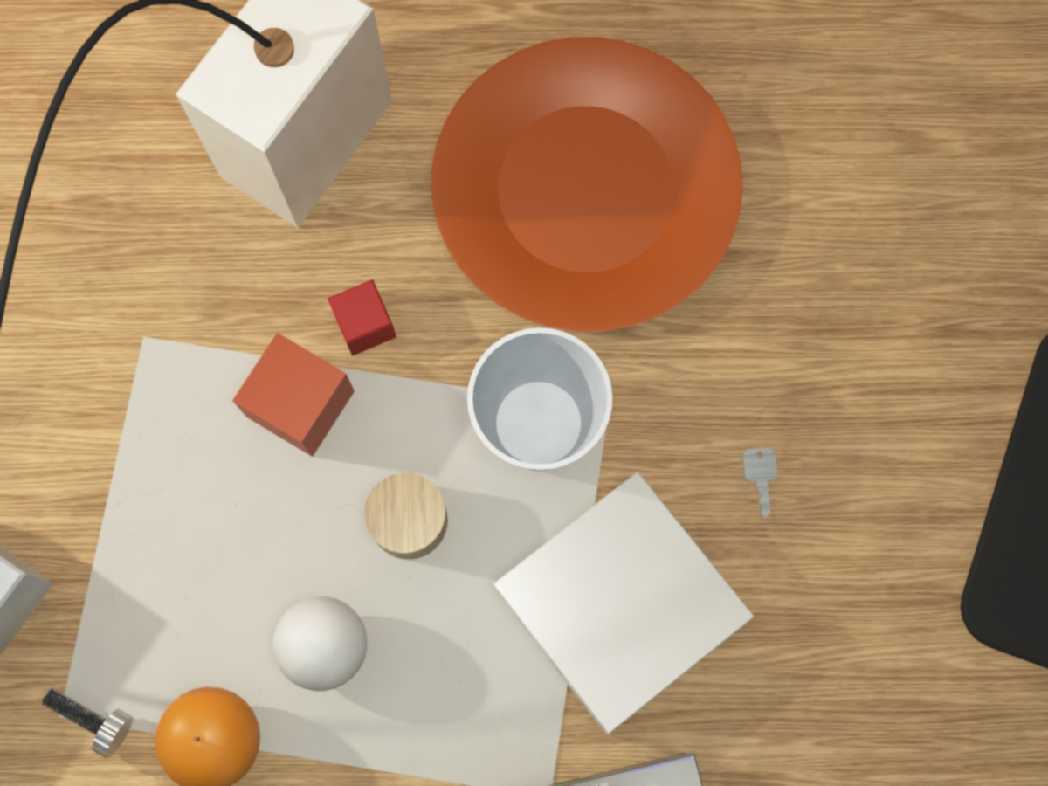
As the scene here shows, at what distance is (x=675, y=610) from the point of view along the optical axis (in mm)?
930

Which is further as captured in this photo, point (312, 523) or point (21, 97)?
point (21, 97)

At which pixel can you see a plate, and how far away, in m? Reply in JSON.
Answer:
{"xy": [586, 183], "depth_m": 1.022}

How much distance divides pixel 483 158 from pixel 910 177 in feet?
0.938

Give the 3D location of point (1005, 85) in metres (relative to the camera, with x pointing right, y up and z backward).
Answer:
(0.327, 0.209, -1.042)

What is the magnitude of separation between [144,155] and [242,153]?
0.139 metres

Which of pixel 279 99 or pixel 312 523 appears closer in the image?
pixel 279 99

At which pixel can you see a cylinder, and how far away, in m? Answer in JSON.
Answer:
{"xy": [406, 515], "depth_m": 0.939}

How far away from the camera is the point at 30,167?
2.481ft

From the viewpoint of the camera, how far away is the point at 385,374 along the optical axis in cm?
99.8

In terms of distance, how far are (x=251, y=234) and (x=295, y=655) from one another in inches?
11.32

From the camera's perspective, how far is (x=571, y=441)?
38.67 inches

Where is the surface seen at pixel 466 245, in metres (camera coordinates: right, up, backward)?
(-0.037, 0.096, -1.001)

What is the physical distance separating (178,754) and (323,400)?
0.739 ft

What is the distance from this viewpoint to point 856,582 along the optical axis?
968 millimetres

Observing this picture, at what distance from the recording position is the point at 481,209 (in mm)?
1013

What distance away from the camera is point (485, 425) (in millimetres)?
938

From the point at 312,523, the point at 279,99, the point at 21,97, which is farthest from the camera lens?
the point at 21,97

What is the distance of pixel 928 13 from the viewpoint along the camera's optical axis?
3.456 feet
